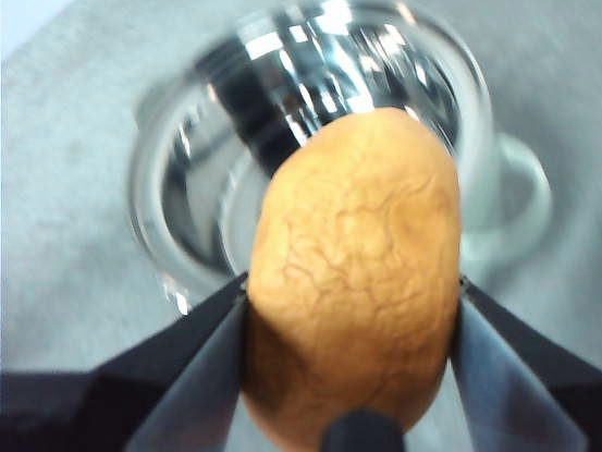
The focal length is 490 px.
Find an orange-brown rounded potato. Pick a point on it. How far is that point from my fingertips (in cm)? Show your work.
Where the fingertips would meet: at (356, 283), depth ≈ 13.4 cm
Orange-brown rounded potato: at (354, 278), depth ≈ 9.6 cm
Ahead = object depth - fingertip depth = 9.6 - 13.4 = -3.8 cm
Right of the fingertips ≈ 0.0 cm
Down from the fingertips ≈ -0.8 cm
Distance = √(ahead² + right² + down²) = √((-3.8)² + 0.0² + (-0.8)²) = 3.9 cm
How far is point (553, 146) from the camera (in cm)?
40.8
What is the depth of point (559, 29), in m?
0.47
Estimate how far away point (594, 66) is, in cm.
43.9
